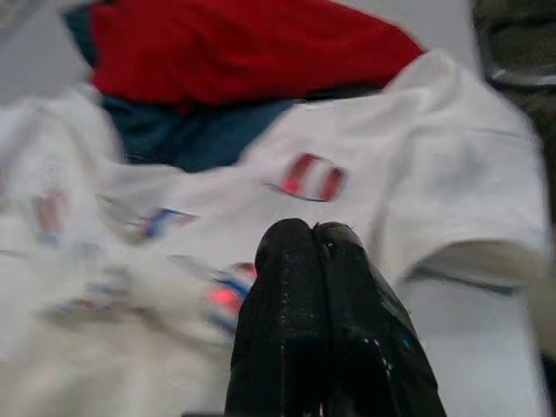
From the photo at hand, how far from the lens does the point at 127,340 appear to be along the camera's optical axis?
168 mm

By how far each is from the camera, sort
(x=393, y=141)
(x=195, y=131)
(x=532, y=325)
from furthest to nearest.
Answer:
(x=195, y=131) > (x=393, y=141) > (x=532, y=325)

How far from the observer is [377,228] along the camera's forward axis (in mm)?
184

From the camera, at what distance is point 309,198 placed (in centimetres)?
19.5

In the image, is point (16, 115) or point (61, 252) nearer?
point (61, 252)

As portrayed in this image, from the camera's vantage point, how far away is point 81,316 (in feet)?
0.584

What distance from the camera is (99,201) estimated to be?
0.661 feet

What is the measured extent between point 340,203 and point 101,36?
0.969ft

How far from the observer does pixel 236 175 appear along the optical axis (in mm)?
218

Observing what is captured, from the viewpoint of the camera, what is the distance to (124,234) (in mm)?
198

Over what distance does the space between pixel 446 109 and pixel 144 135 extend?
0.220 metres

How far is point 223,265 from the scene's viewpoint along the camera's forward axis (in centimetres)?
17.3

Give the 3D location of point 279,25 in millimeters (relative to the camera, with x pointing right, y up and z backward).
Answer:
(-3, 135, -257)

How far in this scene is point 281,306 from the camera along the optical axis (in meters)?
0.061

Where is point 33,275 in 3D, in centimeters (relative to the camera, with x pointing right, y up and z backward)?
(-14.9, -4.0, -20.7)

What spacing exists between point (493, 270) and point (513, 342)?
0.110 feet

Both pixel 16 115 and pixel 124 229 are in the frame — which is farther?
pixel 16 115

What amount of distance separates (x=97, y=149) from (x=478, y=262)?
0.226 metres

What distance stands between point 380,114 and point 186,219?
140mm

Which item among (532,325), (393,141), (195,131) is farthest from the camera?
(195,131)

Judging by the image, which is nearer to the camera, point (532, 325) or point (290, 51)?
point (532, 325)

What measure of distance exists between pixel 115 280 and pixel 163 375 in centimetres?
5.3

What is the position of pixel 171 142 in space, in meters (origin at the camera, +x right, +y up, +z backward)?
(-0.087, 0.052, -0.272)
